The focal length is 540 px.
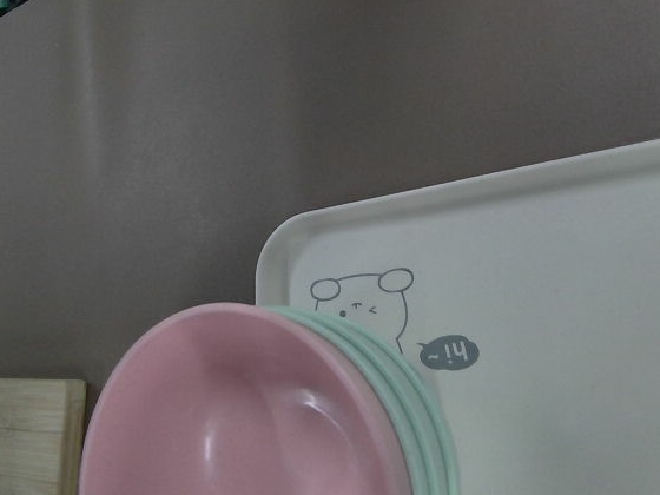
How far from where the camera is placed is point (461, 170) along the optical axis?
10.72 inches

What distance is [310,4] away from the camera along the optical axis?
1.119 ft

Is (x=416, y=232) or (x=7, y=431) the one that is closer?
(x=416, y=232)

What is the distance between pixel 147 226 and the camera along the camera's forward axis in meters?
0.376

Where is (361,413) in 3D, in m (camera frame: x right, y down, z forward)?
(0.010, 0.052, 0.173)

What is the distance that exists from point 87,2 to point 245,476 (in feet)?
1.367

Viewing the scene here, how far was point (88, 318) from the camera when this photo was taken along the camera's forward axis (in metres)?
0.387

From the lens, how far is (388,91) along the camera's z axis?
0.301 m

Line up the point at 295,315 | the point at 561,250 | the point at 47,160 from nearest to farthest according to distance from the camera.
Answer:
the point at 295,315 < the point at 561,250 < the point at 47,160

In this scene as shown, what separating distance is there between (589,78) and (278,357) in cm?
18.9

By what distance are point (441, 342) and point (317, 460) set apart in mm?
78

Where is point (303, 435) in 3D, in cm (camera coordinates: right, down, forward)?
(-1.2, 8.2, 23.9)

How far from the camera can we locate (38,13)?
499 millimetres

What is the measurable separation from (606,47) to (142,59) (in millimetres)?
320

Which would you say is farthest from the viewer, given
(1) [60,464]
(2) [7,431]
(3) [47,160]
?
(3) [47,160]

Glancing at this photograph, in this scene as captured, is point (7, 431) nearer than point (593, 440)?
No

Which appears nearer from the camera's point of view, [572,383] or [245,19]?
[572,383]

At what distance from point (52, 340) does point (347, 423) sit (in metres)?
0.275

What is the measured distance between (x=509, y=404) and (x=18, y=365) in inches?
14.29

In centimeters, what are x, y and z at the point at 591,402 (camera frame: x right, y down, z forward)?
(10.7, 6.4, 22.5)

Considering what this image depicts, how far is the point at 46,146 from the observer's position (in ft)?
1.485

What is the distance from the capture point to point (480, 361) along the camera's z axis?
9.82 inches

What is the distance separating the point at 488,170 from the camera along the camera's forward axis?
0.872ft
